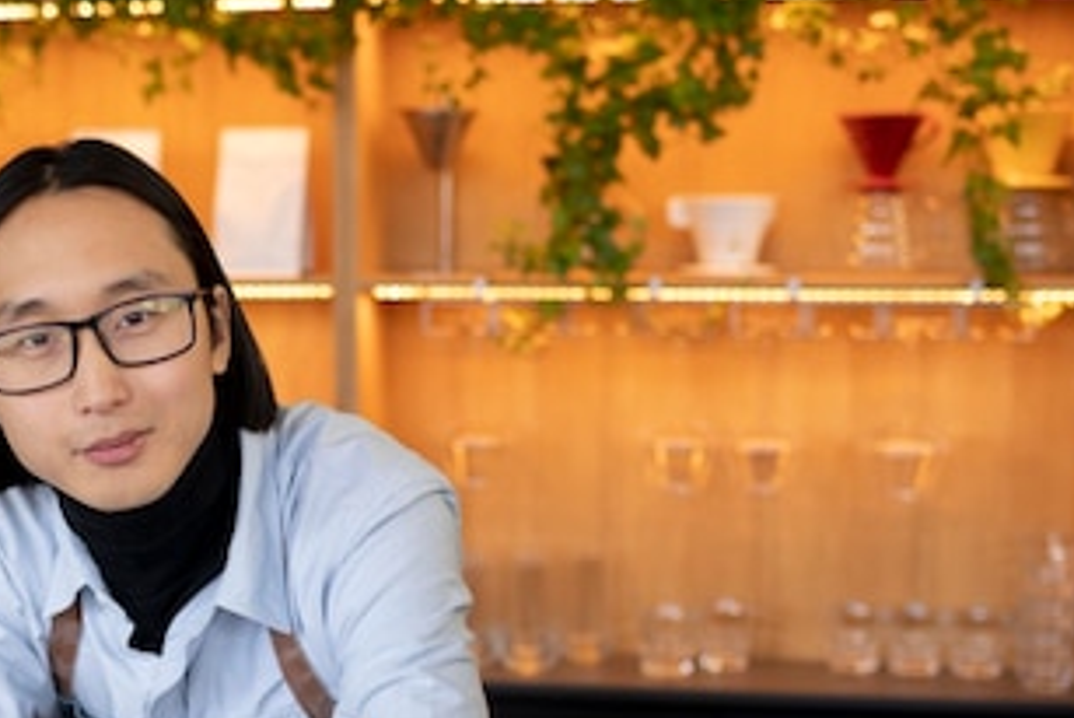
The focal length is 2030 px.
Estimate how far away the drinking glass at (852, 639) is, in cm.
380.7
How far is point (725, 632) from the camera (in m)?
3.859
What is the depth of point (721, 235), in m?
3.645
